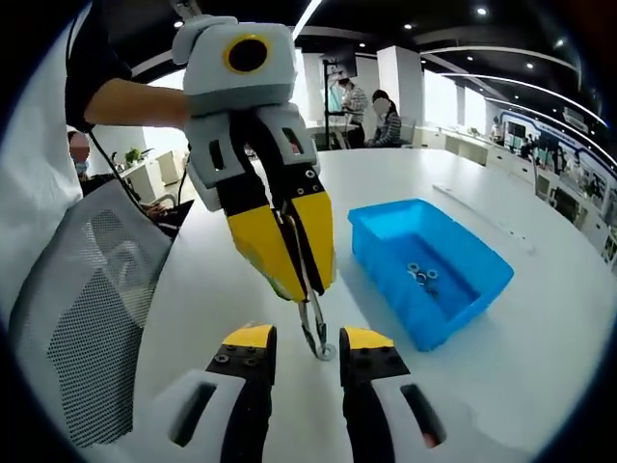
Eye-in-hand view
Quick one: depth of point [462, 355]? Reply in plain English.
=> The estimated depth of point [462, 355] from the camera is 11.7 cm.
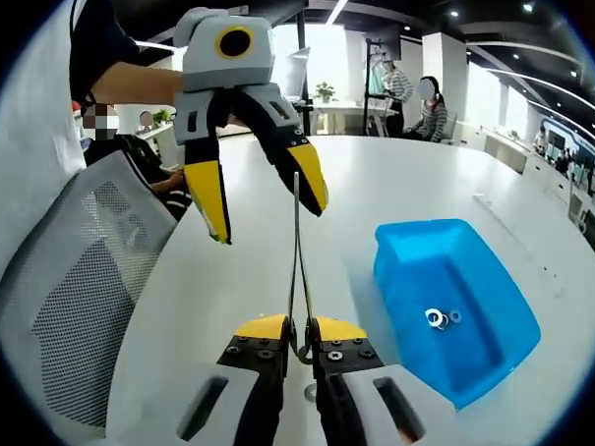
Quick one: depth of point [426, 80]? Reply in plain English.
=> The estimated depth of point [426, 80] from the camera is 141.6 cm.
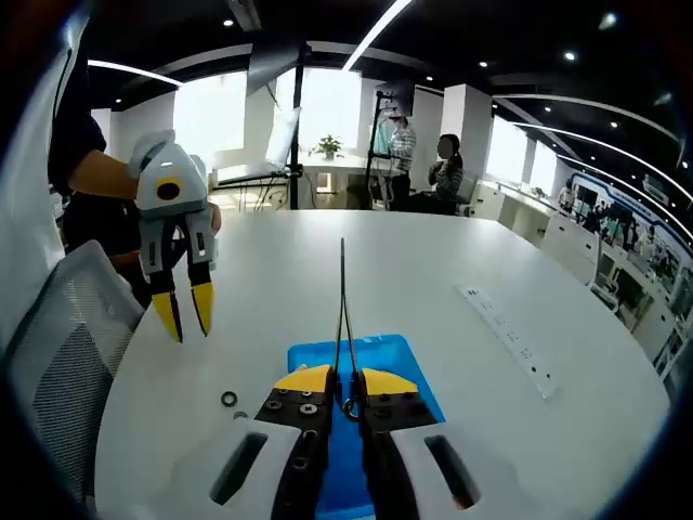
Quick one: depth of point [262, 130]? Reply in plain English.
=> The estimated depth of point [262, 130] from the camera is 342.4 cm.
